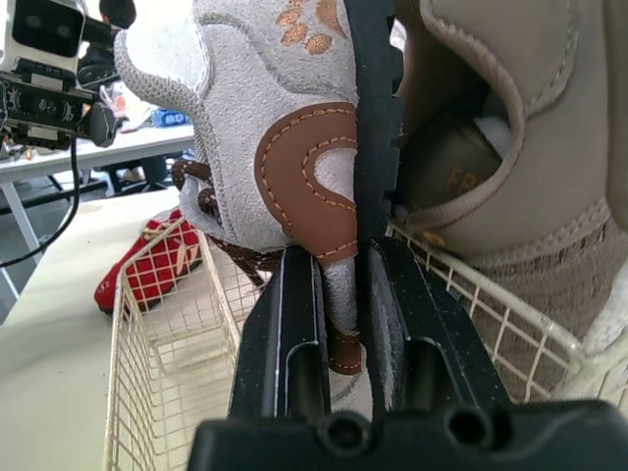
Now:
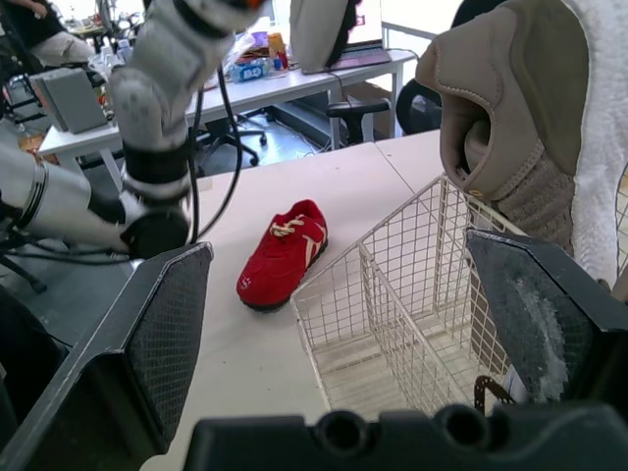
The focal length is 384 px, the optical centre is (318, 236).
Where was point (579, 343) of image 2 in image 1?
on the gripper
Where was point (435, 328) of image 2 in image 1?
hidden
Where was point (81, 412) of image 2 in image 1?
on the gripper
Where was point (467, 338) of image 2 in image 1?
hidden
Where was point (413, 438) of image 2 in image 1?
on the gripper
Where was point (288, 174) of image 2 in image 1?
hidden
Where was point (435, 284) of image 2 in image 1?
hidden
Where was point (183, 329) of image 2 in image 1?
on the gripper
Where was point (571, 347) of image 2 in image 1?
on the gripper
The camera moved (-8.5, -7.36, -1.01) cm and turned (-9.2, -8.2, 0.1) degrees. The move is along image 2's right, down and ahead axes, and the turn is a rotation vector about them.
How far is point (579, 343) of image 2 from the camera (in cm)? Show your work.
Same point in image 1: it moves with the camera, so can't triangulate
Estimated depth: about 6.1 cm
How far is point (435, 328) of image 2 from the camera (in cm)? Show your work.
Same point in image 1: hidden, so can't triangulate
Estimated depth: about 40.4 cm
